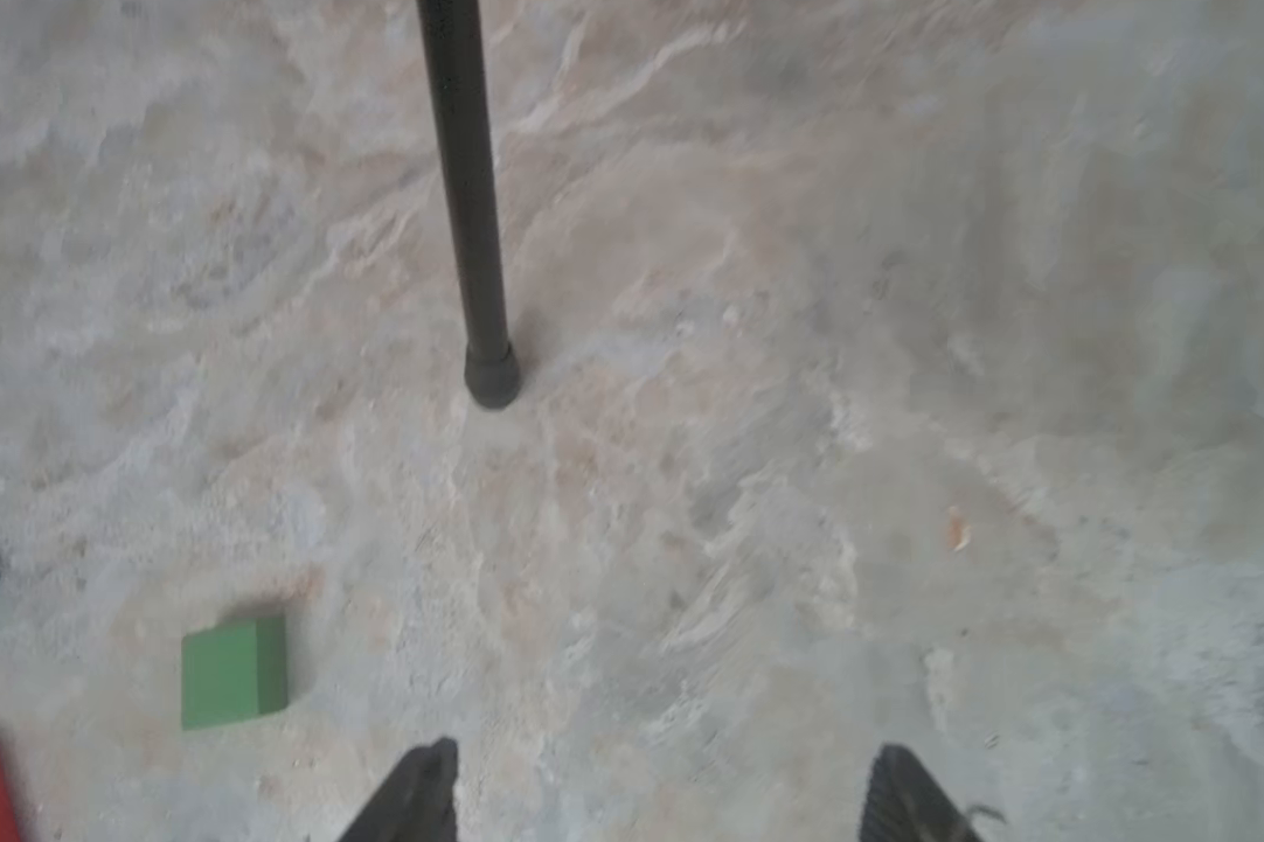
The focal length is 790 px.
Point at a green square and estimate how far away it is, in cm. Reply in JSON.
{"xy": [230, 658], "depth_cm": 27.3}
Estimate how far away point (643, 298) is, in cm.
28.6
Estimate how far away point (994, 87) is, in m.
0.276
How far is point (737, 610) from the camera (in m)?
0.251
